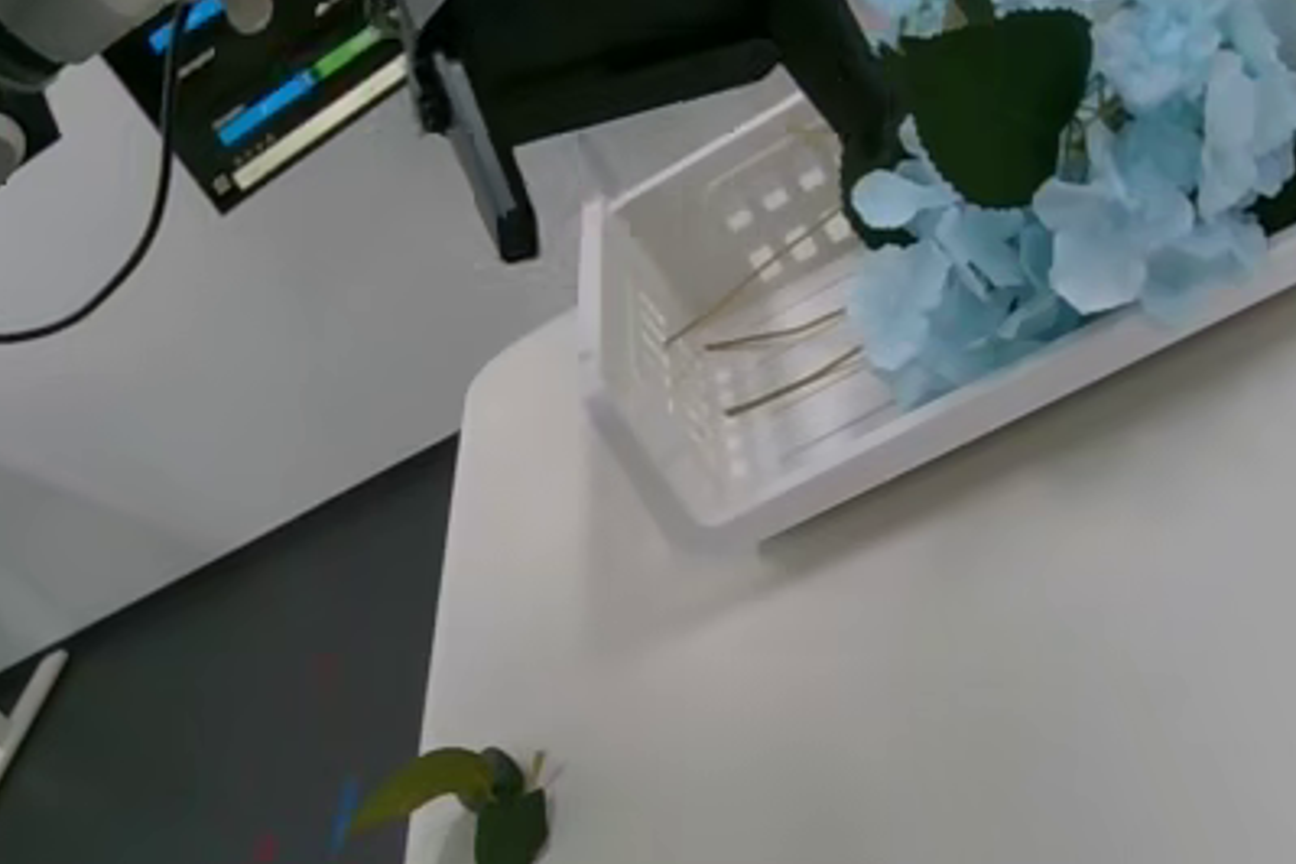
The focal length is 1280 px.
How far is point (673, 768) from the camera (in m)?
0.56
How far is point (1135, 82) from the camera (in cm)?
50.3
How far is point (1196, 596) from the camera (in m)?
0.47
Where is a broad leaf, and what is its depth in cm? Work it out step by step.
Position in the image: (995, 115)
Endpoints: (920, 132), (1082, 96)
Size in pixels = sqrt((1082 - 920)^2 + (132 - 96)^2) = 166 px
Real size: about 6.3 cm
Distance = focal length * real size / size in pixels = 1280 * 6.3 / 166 = 48.6 cm
